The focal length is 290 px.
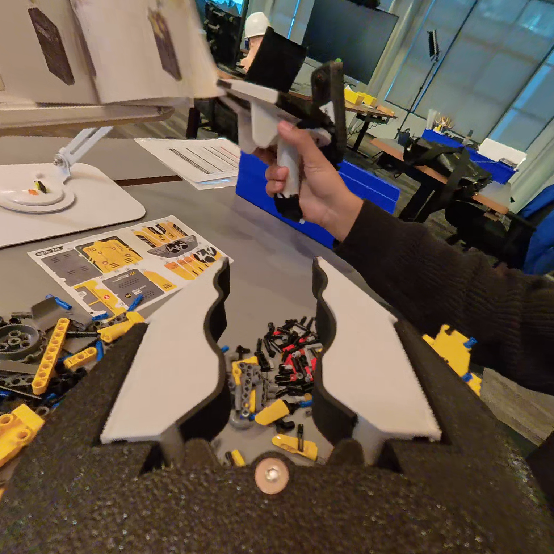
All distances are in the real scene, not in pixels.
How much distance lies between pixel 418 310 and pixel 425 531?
37.4cm

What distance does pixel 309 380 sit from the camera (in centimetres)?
29.5

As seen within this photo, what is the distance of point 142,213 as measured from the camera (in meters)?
0.422

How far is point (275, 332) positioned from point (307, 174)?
7.99 inches

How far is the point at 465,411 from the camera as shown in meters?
0.066

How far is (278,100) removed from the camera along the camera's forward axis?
331mm

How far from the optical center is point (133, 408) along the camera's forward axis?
2.57 inches

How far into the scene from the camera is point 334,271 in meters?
0.121

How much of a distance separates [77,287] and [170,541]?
12.32 inches

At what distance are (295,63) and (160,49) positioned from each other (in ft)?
6.717

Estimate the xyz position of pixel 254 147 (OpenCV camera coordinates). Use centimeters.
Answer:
(-2.9, -16.2, 37.4)

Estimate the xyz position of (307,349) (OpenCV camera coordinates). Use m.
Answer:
(0.035, 0.084, 0.332)

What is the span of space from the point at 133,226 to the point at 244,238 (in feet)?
0.525

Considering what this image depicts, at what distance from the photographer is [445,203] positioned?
1446mm

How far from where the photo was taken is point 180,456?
0.209 feet

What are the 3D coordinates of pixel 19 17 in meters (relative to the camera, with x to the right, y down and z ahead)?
(-0.191, -0.191, 0.223)

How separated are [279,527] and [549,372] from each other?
41.4cm

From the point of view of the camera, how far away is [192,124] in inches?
94.11
